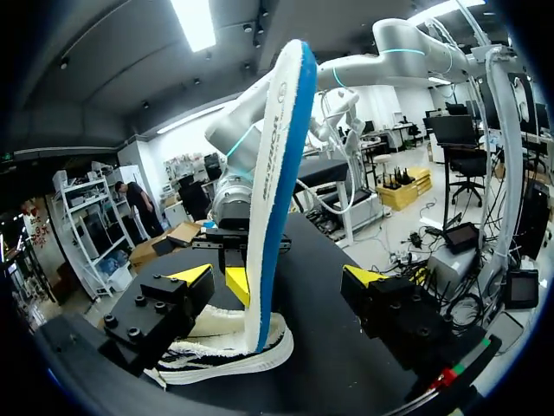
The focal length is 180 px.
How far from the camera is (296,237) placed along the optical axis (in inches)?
18.77

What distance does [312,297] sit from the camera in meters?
0.266

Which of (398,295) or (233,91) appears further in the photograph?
(233,91)

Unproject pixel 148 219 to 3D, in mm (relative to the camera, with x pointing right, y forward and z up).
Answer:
(-2382, 2721, -299)

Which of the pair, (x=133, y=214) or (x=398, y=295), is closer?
(x=398, y=295)

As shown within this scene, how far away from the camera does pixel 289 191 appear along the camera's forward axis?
7.7cm

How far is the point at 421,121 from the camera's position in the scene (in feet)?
14.415

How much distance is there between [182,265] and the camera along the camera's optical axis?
50.5 centimetres

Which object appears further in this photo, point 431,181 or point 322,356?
point 431,181

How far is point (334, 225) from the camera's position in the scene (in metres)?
1.847

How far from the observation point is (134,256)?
1.323m

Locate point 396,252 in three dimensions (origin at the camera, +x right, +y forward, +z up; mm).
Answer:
(953, 1220, -399)

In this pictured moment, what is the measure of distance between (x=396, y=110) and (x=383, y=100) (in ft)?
2.026

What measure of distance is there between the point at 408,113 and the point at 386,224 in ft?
18.916

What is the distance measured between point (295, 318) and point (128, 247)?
376.7cm

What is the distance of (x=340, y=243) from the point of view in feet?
5.229

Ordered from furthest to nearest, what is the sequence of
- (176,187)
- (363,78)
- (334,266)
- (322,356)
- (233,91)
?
(176,187) → (233,91) → (363,78) → (334,266) → (322,356)

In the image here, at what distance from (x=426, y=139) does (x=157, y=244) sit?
7.319 m

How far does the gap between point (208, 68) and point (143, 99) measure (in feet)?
5.562

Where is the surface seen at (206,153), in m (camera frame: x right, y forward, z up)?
(-1.919, 4.466, 1.310)

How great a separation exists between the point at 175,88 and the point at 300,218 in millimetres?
4575

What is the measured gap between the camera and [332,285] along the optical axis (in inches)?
10.89

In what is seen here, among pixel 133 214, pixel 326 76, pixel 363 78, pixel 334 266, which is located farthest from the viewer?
pixel 133 214
